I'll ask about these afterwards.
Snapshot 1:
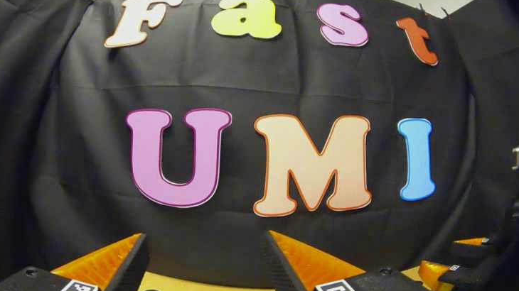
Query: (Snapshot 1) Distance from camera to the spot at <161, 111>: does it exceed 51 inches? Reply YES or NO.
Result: NO
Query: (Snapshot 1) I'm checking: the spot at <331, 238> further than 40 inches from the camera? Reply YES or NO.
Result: NO
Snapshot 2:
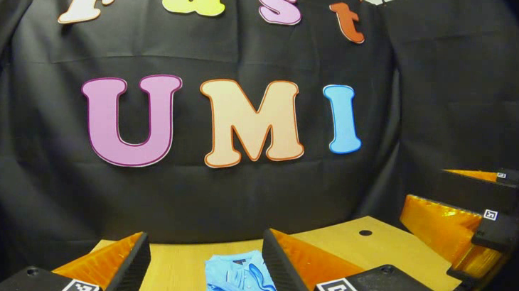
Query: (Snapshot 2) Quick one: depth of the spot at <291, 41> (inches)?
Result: Roughly 30.1 inches from the viewpoint.
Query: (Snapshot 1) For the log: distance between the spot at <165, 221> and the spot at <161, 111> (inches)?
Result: 14.1 inches or so.
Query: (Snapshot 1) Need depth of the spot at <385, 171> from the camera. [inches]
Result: Close to 22.7 inches.
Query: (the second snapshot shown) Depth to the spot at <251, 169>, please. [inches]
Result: Close to 28.1 inches.
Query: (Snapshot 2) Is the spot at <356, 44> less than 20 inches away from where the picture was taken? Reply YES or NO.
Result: NO
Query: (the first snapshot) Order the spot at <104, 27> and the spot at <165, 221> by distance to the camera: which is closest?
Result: The spot at <165, 221>, it seems.
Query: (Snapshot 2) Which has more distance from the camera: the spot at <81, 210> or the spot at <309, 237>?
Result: The spot at <309, 237> is further.
